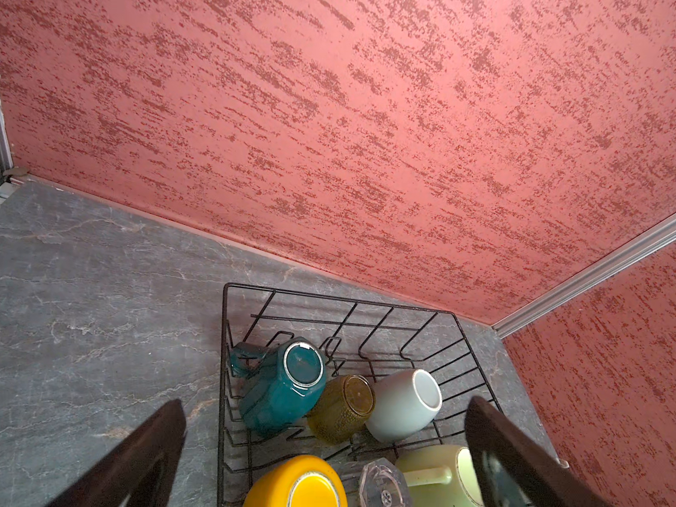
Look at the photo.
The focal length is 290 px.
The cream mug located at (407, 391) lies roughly three hundred thirty-eight millimetres from the fingertips.
